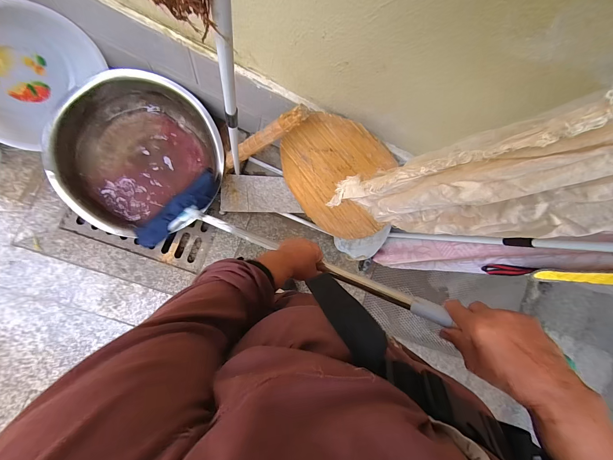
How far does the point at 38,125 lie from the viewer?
985mm

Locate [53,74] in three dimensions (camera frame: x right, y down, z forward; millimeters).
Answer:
(-866, -531, 951)

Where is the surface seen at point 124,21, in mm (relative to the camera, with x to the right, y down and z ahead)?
(-528, -603, 804)

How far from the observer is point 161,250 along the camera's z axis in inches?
43.09

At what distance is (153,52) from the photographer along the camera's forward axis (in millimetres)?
878

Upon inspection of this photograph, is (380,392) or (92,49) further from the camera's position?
(92,49)

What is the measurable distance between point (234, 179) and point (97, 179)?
19.29 inches

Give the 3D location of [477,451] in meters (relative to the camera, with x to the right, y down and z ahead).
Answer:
(0.097, 0.126, 0.158)

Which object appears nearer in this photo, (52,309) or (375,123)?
(375,123)

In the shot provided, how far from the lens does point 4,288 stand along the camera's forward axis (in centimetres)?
96.1

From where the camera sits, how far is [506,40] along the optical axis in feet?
1.465

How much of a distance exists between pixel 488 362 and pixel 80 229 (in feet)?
4.166

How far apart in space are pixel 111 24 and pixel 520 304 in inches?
81.25

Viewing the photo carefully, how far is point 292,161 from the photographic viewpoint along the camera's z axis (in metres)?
1.021

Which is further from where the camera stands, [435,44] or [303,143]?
[303,143]

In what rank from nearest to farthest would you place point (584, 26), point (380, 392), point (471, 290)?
point (380, 392), point (584, 26), point (471, 290)

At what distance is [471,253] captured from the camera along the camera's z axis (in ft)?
2.590

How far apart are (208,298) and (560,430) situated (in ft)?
1.096

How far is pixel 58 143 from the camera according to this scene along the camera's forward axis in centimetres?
92.7

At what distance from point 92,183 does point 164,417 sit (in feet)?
3.799

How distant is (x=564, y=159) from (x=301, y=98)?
0.731 meters

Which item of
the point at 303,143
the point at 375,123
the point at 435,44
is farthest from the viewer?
the point at 303,143

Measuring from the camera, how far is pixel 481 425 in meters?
0.206
